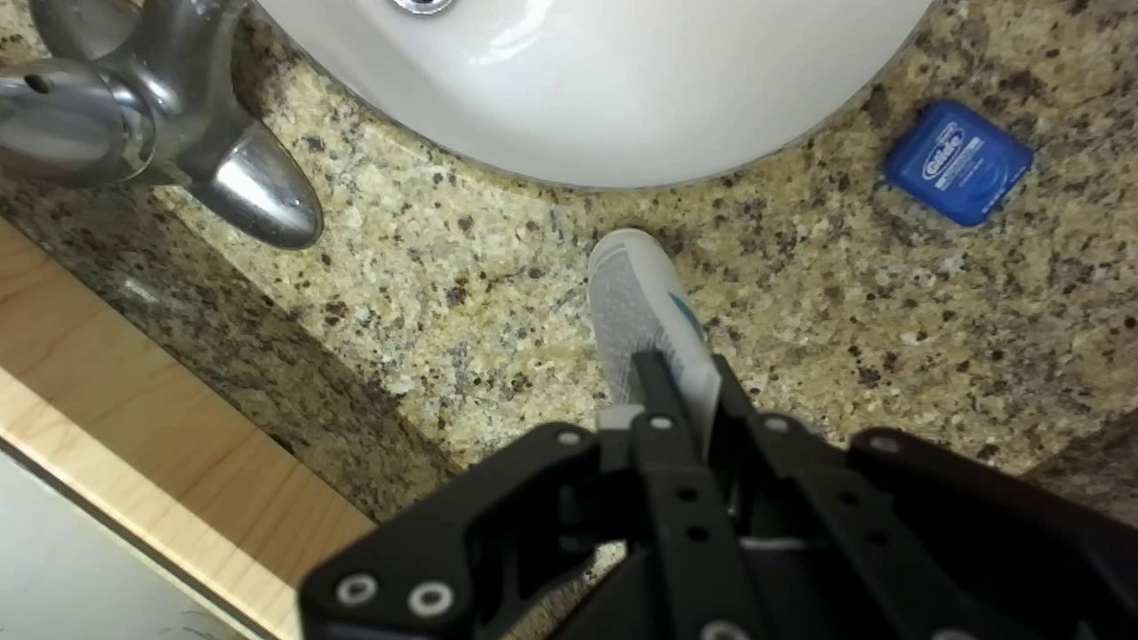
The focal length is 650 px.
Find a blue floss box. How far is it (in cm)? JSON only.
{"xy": [957, 163], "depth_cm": 28.4}
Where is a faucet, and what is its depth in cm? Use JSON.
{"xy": [120, 109], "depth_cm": 24.8}
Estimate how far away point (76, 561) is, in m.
0.45
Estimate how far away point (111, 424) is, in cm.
23.9
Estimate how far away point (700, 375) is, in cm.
14.9
